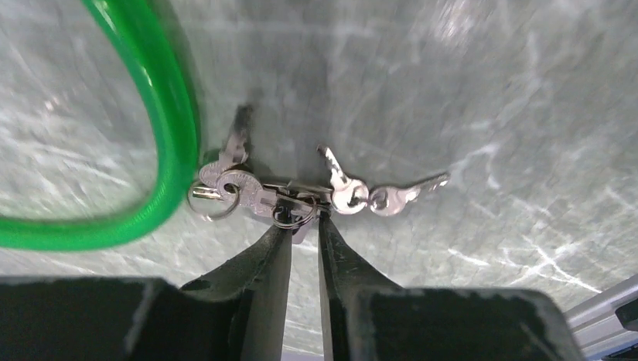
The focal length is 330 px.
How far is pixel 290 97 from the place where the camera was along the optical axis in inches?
4.07

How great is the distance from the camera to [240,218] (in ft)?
0.496

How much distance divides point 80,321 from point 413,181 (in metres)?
0.114

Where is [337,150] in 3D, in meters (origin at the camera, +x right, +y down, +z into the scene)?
(0.007, -0.011, 0.118)

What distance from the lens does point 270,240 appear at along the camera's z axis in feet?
0.360

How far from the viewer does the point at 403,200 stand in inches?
5.32

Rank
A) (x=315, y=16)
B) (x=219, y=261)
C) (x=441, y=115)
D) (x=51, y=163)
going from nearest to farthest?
(x=315, y=16) → (x=441, y=115) → (x=51, y=163) → (x=219, y=261)

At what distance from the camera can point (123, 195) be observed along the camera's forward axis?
0.143 m

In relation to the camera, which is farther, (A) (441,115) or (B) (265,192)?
(B) (265,192)

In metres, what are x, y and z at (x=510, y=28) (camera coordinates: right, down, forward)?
(0.049, -0.039, 0.085)

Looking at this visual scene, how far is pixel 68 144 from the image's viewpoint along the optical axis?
12.3 cm

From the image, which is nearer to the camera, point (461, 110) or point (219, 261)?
point (461, 110)

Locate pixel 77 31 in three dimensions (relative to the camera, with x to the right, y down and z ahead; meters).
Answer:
(-0.066, -0.041, 0.091)

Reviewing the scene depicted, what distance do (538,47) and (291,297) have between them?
0.182 m

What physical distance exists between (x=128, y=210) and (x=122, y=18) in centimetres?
9.5

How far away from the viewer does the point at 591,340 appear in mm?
230

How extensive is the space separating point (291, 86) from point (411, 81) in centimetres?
3.5

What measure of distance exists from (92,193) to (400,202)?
0.131 metres

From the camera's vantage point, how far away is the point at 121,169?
13.1 centimetres

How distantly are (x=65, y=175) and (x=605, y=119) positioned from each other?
0.648 ft

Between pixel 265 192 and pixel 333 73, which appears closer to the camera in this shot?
pixel 333 73

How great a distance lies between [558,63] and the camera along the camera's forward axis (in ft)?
0.299

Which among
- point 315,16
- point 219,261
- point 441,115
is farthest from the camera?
point 219,261
